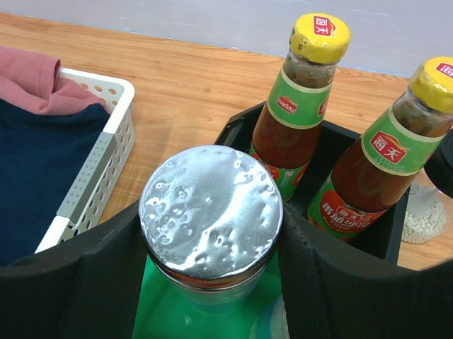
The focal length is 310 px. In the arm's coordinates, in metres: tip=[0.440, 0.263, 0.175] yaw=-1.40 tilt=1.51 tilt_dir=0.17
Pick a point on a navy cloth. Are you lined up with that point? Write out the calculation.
Navy cloth: pixel (6, 153)
Going straight down, the gripper lands at: (211, 207)
Offset right in the picture: about -0.186 m
Offset up in the picture: about 0.099 m
Picture right, in the arm's axes = (cos(yaw), sin(yaw)) = (cos(-1.40), sin(-1.40)) = (0.170, -0.985)
Picture up, in the arm's axes = (-sin(yaw), cos(yaw)) = (0.985, 0.170)
Move = offset right * picture right + offset up * picture up = -0.186 * (0.170, -0.985) + 0.099 * (0.985, 0.170) = (0.066, 0.200) m
Target = tip + move = (0.440, 0.263) + (0.066, 0.200) = (0.506, 0.463) m
Distance to move = sqrt(0.066^2 + 0.200^2) = 0.211 m
Lined up (within 0.02 m)? 0.211 >= 0.02, so no
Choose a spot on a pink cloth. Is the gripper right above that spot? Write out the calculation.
Pink cloth: pixel (10, 73)
Going straight down, the gripper lands at: (211, 207)
Offset right in the picture: about -0.196 m
Offset up in the picture: about 0.171 m
Picture right, in the arm's axes = (cos(yaw), sin(yaw)) = (cos(-1.40), sin(-1.40)) = (0.170, -0.985)
Picture up, in the arm's axes = (-sin(yaw), cos(yaw)) = (0.985, 0.170)
Move = offset right * picture right + offset up * picture up = -0.196 * (0.170, -0.985) + 0.171 * (0.985, 0.170) = (0.135, 0.222) m
Target = tip + move = (0.440, 0.263) + (0.135, 0.222) = (0.575, 0.485) m
Distance to move = sqrt(0.135^2 + 0.222^2) = 0.260 m
Lined up (within 0.02 m)? 0.260 >= 0.02, so no
